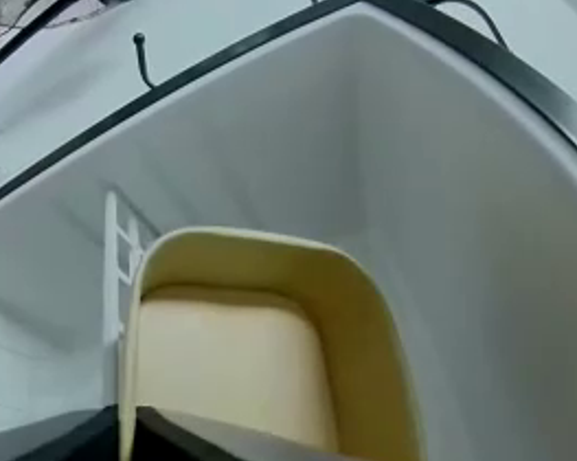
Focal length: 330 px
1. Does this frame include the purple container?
No
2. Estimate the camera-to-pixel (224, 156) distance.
0.226 m
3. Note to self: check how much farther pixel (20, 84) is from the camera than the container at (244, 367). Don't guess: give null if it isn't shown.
0.796 m
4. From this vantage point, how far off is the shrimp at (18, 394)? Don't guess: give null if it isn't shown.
null
